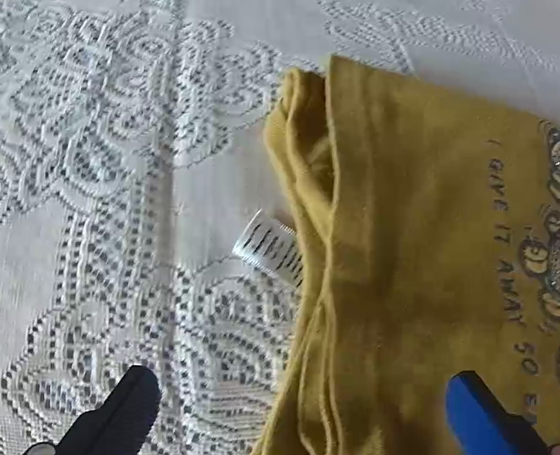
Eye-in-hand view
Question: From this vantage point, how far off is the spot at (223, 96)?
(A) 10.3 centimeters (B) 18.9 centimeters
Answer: B

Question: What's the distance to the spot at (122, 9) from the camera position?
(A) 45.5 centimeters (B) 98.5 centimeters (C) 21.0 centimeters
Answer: C

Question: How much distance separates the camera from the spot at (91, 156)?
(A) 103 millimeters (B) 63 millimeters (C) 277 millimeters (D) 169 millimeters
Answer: D

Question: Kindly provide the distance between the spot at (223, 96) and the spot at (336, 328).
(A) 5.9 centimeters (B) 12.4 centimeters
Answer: B

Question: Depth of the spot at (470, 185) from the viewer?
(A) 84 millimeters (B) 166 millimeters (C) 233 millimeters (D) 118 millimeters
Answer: B

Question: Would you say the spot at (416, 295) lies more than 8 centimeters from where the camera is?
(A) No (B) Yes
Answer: B

